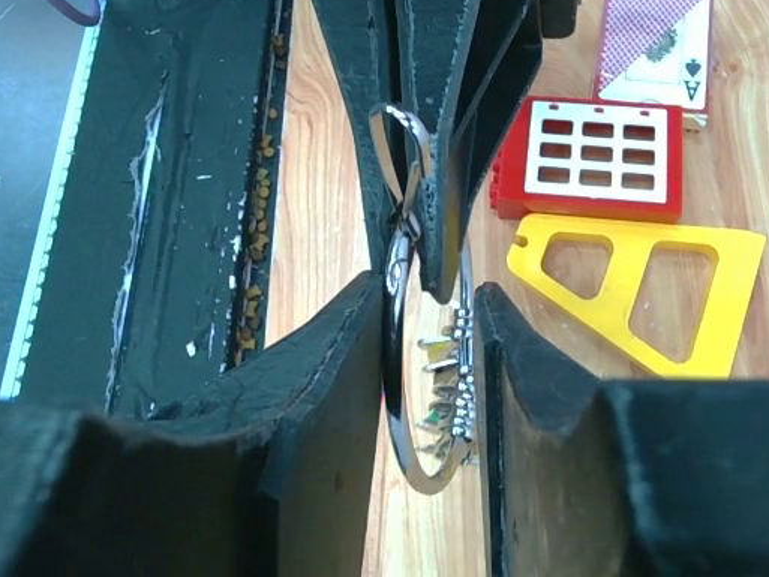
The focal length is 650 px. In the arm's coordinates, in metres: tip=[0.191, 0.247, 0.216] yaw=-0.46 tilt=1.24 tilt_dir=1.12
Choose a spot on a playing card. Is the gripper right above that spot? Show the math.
Playing card: pixel (658, 14)
Going straight down, the gripper lands at: (462, 385)
Gap right in the image: about 0.119 m
Gap up in the image: about 0.212 m
Image right, in the arm's axes = (cos(yaw), sin(yaw)) = (cos(-0.46), sin(-0.46)) = (0.896, -0.444)
Image up, in the arm's axes = (-sin(yaw), cos(yaw)) = (0.444, 0.896)
Move = gap right * image right + gap up * image up = 0.119 * (0.896, -0.444) + 0.212 * (0.444, 0.896) = (0.201, 0.137) m
Goal = tip + move = (0.191, 0.247) + (0.201, 0.137) = (0.392, 0.384) m
Distance to move = sqrt(0.201^2 + 0.137^2) = 0.243 m
Lined up (within 0.02 m)? 0.243 >= 0.02, so no
